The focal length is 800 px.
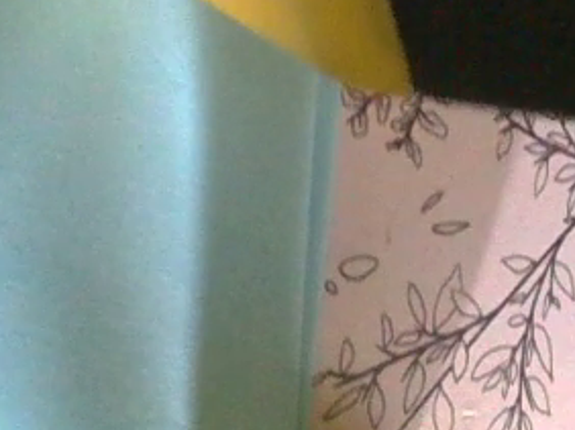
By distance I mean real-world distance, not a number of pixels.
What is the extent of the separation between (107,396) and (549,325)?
2.40 inches

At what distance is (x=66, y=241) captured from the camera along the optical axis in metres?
0.07

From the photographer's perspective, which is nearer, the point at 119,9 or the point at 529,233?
the point at 119,9

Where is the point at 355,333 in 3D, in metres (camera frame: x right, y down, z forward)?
(0.008, 0.014, 0.092)

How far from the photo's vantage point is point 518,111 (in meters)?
0.04

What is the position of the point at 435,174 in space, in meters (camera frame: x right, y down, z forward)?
(0.018, -0.005, 0.095)

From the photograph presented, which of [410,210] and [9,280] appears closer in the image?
[9,280]

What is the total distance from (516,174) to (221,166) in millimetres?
43

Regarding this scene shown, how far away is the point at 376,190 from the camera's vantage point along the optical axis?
0.09 metres

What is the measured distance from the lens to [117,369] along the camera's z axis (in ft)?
0.26

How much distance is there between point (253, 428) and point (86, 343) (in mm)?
21

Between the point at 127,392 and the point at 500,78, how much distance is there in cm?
5.3

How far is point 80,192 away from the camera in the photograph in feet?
0.24

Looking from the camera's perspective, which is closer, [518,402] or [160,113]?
[160,113]

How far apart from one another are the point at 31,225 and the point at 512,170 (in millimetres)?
60

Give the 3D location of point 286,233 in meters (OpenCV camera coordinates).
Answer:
(0.000, 0.002, 0.085)

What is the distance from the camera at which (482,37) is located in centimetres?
4.0

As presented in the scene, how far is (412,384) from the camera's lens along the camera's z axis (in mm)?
97

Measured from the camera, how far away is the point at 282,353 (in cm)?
8.7

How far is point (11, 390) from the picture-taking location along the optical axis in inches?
2.91
